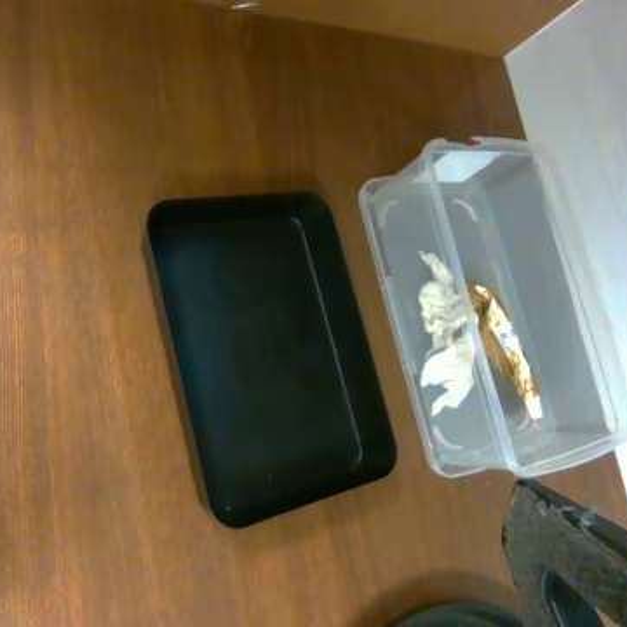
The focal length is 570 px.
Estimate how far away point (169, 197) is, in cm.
51.5
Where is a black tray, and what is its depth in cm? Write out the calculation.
Position in the image: (291, 436)
Opposite edges: (225, 200), (307, 502)
Size in pixels = √((307 - 225)² + (502 - 200)²) = 313 px
Real size ≈ 27.9 cm
Depth = focal length · real size / size in pixels = 570 · 27.9 / 313 = 50.8 cm
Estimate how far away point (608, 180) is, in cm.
67.4
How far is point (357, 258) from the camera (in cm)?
58.8
